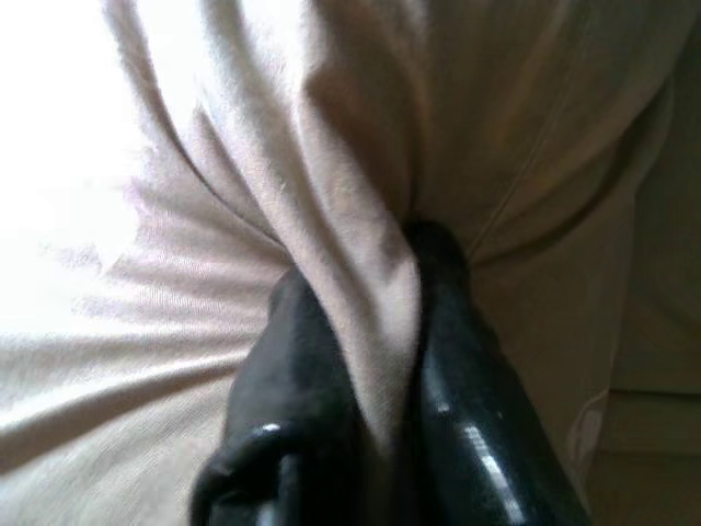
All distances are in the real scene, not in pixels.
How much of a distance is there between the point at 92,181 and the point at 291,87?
63 millimetres

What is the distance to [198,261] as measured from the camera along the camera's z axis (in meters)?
0.096

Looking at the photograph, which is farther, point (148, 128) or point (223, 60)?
point (148, 128)

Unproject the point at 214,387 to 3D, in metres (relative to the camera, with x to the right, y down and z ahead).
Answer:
(-0.029, 0.026, 0.092)

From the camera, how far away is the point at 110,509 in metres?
0.084

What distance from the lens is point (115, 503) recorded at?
0.084m

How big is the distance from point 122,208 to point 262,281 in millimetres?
38

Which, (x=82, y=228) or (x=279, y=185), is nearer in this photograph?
(x=279, y=185)

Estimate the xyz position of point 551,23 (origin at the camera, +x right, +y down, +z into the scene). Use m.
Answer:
(0.037, -0.044, 0.079)

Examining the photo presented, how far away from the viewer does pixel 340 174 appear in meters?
0.065

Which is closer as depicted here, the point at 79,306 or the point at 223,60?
the point at 223,60

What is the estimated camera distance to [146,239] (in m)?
0.098

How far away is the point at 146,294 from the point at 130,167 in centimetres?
2.9

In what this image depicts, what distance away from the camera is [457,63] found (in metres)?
0.077

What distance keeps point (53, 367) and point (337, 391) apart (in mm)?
77

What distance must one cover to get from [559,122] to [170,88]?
80 millimetres

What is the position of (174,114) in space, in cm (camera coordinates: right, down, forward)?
(-3.5, -2.9, 8.7)

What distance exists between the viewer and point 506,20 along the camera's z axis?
0.076 metres

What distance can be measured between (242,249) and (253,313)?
0.046 feet

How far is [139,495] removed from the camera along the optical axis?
8.4cm

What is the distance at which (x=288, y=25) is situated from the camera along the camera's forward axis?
66 millimetres
